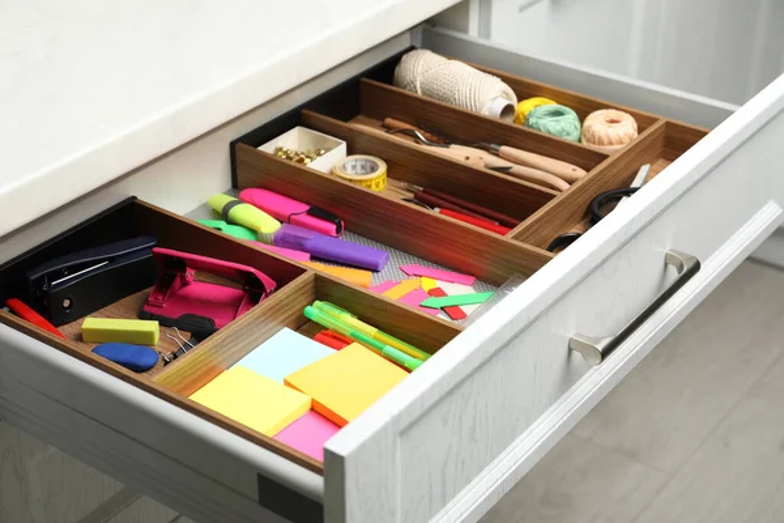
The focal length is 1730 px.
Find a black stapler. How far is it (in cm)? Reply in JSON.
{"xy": [92, 279], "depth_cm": 139.4}
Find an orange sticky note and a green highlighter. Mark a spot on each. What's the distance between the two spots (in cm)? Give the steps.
Orange sticky note: pixel (346, 382), depth ≈ 130.7 cm
Green highlighter: pixel (362, 339), depth ≈ 135.3 cm
Offset in the image plane ≈ 3.3 cm
Depth offset = 135.3 - 130.7 = 4.6 cm
Straight-line distance = √(offset in the image plane² + depth offset²) = √(3.3² + 4.6²) = 5.7 cm
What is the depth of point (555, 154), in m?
1.61
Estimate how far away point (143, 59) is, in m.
1.47
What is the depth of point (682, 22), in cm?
225.3
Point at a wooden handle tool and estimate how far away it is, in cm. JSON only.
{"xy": [514, 168], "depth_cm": 157.6}
